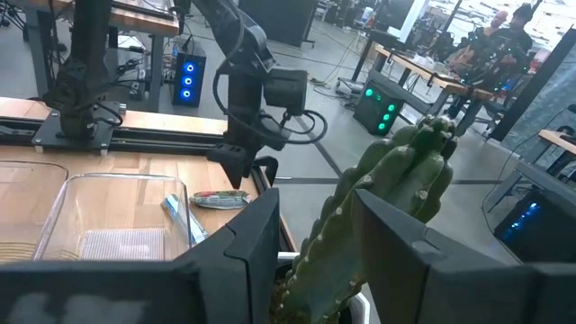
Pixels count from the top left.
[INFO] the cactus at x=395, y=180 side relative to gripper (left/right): right
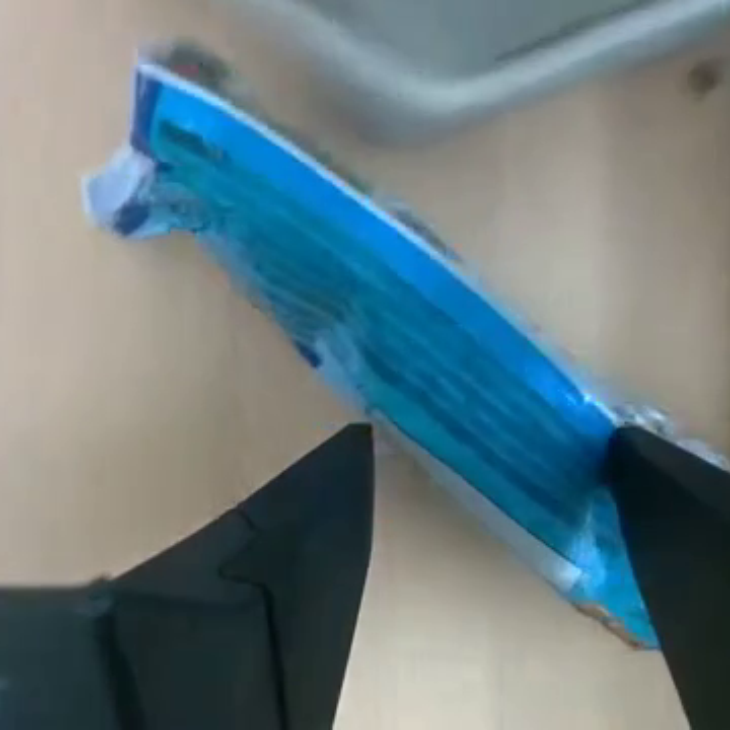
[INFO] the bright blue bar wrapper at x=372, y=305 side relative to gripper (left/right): left
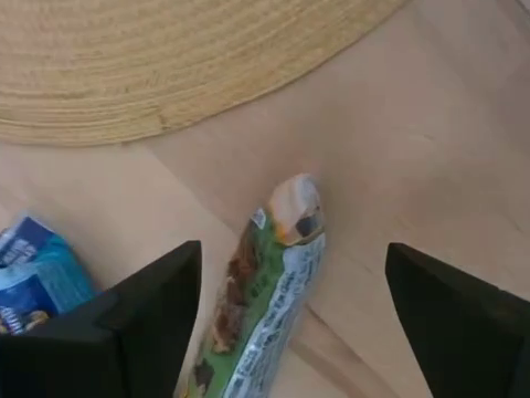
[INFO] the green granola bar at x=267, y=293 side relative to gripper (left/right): left
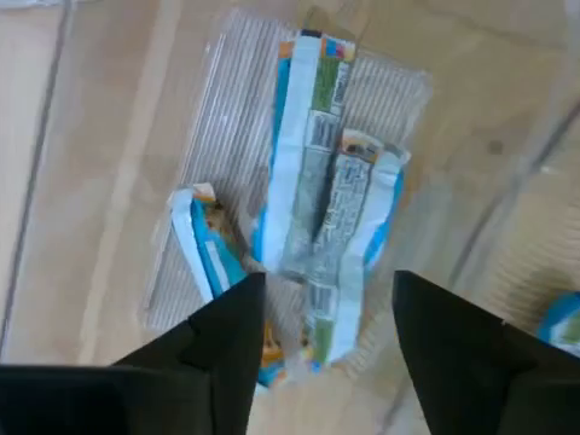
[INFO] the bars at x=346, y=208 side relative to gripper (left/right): right
